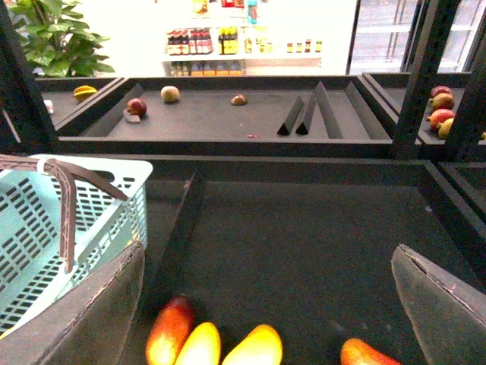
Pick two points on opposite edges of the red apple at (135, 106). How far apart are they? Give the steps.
True size ≈ 8.2 cm
Edge pixels: (127, 104), (147, 109)
Size in the image = √((147 - 127)² + (109 - 104)²) = 21 px
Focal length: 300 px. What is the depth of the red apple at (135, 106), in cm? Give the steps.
Distance = focal length × true size / size in the image = 300 × 8.2 / 21 = 117.1 cm
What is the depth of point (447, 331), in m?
0.08
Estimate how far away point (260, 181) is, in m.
0.85
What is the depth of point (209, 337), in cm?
44.0
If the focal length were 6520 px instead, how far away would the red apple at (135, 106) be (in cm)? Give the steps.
Distance = focal length × true size / size in the image = 6520 × 8.2 / 21 = 2545.9 cm
